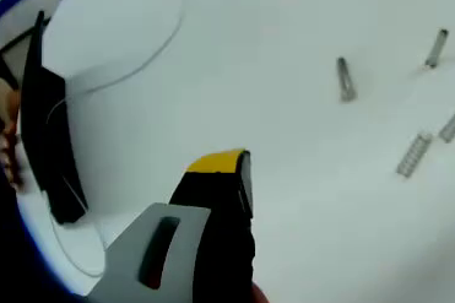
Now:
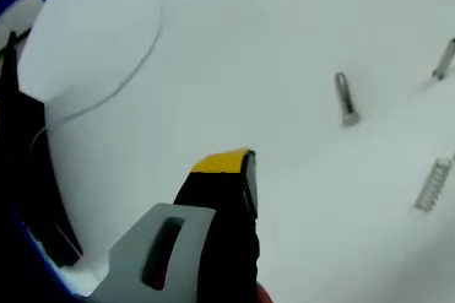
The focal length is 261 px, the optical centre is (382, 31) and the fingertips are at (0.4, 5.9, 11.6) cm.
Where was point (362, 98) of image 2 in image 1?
[359, 80]
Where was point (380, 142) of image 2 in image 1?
[372, 117]
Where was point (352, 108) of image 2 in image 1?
[350, 88]
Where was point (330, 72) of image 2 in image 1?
[332, 58]
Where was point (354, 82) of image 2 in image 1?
[353, 67]
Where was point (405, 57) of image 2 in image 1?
[401, 47]
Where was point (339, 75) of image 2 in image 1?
[340, 60]
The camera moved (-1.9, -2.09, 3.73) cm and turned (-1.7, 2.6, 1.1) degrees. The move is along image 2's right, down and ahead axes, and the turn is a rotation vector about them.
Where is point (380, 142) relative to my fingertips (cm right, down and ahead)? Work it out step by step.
In image 1: (372, 117)
Lens distortion: too large to triangulate
Depth by eye ≈ 22.8 cm
Right of the camera ≈ -0.1 cm
Down from the camera ≈ 10.4 cm
From the fingertips = (right, down, depth) - fingertips = (-0.1, 10.4, 22.8) - (0.4, 5.9, 11.6) = (-0.5, 4.5, 11.2) cm
If I closed now, would that point be between the fingertips? no
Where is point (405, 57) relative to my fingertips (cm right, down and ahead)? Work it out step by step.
In image 1: (401, 47)
Lens distortion: small
Without the rotation = (401, 47) rotated by (1.7, -2.6, -1.1) degrees = (389, 39)
Shift in y = 39 - 57 = -18 px
Pixels from centre = 39 - 31 = 8 px
Depth = (focal length · move down - pixels from centre · move ahead) / shift = (261 · (-2.09) - 8 · 3.73) / (-18) = (-545.49 - 29.84) / (-18) = -575.33 / (-18) = 32.0 cm
Right of the camera = (x - centre x) · depth / focal length = (405 - 382) · 32.0 / 261 = 2.8 cm
Down from the camera = (y - centre y) · depth / focal length = (57 - 31) · 32.0 / 261 = 3.2 cm
From the fingertips = (right, down, depth) - fingertips = (2.8, 3.2, 32.0) - (0.4, 5.9, 11.6) = (2.4, -2.7, 20.4) cm
If I closed now, would that point be between the fingertips? no
